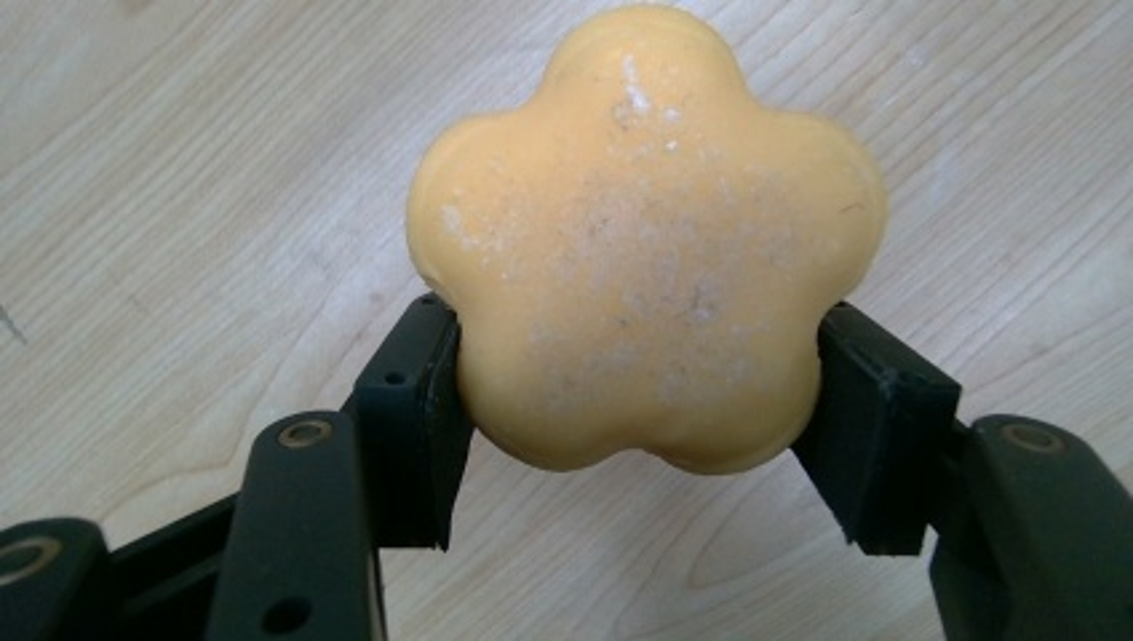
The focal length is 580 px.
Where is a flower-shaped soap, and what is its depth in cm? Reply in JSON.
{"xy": [648, 223], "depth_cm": 7.5}
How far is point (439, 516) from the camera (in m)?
0.08
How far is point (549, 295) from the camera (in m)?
0.08
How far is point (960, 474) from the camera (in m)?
0.07
